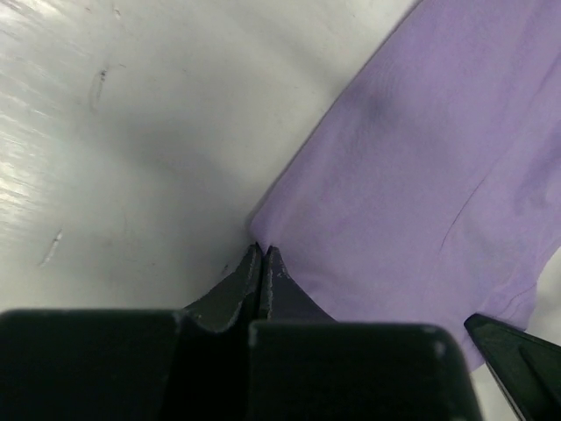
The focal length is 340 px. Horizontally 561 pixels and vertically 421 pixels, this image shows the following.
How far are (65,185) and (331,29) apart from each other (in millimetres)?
113

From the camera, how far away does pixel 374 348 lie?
32 mm

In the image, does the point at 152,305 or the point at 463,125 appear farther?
the point at 463,125

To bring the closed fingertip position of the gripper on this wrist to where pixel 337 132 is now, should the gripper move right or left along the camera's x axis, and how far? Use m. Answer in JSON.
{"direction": "right", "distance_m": 0.031}

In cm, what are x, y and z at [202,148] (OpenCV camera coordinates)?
(-2.9, -2.4, 12.7)

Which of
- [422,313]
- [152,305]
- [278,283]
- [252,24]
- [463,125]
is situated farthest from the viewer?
[422,313]

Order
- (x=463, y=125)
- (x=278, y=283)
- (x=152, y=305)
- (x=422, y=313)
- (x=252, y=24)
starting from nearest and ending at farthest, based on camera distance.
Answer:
(x=278, y=283) → (x=252, y=24) → (x=152, y=305) → (x=463, y=125) → (x=422, y=313)

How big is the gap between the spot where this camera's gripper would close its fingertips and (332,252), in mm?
39

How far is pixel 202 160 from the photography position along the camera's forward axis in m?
0.129

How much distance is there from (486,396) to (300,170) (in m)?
0.332

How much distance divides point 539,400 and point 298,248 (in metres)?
0.209

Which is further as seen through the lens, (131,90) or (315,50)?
(315,50)

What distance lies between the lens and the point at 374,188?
6.64 inches

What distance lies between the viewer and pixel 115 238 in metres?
0.125

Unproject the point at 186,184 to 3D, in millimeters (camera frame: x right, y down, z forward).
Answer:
(-35, -11, 129)

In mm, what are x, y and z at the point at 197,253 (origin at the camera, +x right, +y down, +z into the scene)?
(-34, 17, 141)

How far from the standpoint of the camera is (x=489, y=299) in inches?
10.10

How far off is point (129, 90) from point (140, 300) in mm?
80

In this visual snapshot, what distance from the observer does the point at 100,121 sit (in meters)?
0.110

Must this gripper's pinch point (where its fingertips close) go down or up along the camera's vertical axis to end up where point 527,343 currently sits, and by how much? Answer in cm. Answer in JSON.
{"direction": "down", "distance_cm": 7.5}

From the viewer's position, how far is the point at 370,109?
0.498 feet

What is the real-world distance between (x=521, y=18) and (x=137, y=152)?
0.630 ft

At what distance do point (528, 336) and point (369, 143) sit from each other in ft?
0.657

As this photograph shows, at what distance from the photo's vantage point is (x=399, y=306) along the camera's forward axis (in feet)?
0.701

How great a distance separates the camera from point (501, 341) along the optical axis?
0.247 meters

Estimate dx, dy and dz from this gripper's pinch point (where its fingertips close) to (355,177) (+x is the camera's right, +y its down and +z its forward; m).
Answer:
(0.042, -0.034, 0.012)
